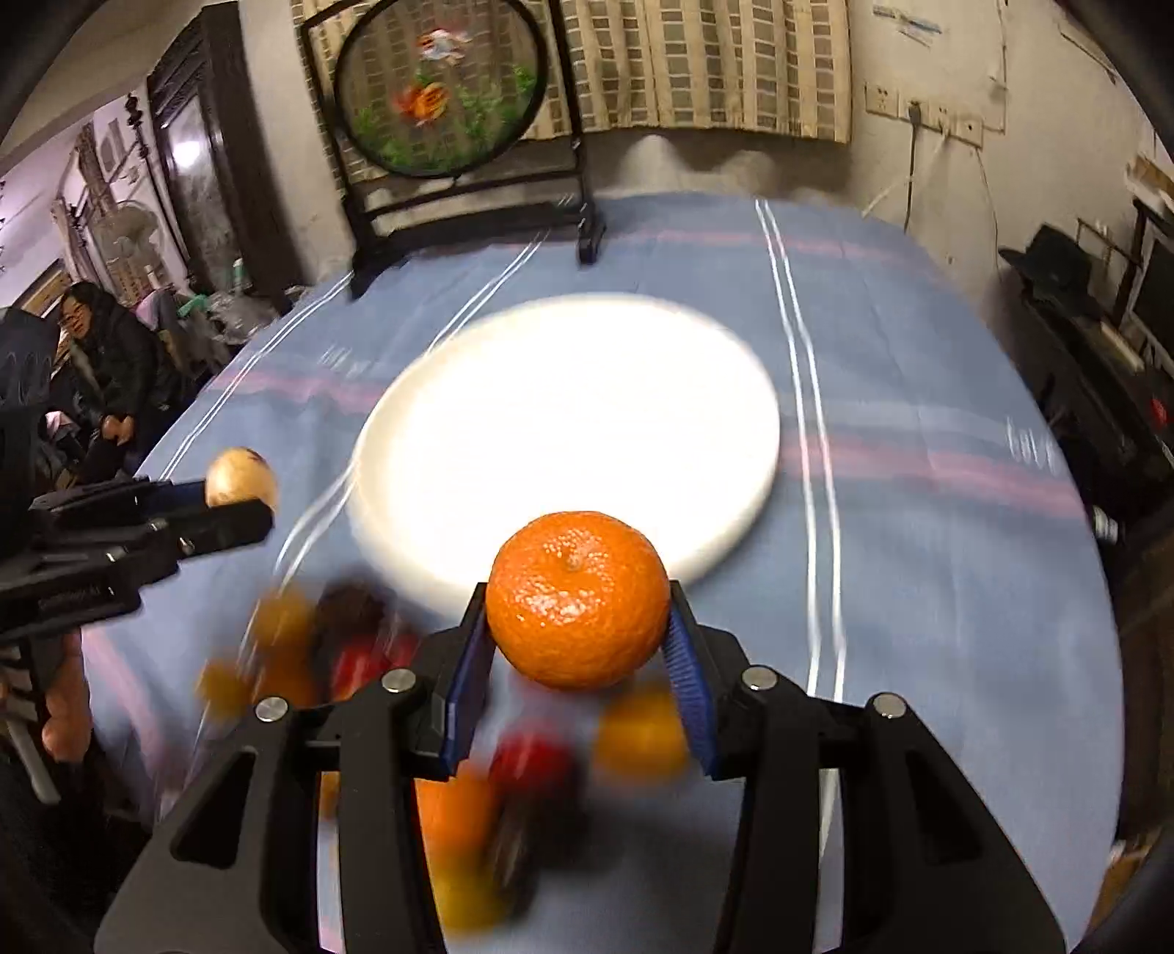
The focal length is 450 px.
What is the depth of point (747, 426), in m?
0.241
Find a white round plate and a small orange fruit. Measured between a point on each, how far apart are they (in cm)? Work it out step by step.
White round plate: pixel (629, 409), depth: about 28.7 cm
Small orange fruit: pixel (577, 597), depth: about 9.2 cm
Gap across the image: about 7.7 cm
Depth gap = 28.7 - 9.2 = 19.5 cm
Straight-line distance = sqrt(gap across the image^2 + depth gap^2) = sqrt(7.7^2 + 19.5^2) = 21.0 cm
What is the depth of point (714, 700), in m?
0.072
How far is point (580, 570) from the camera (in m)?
0.096
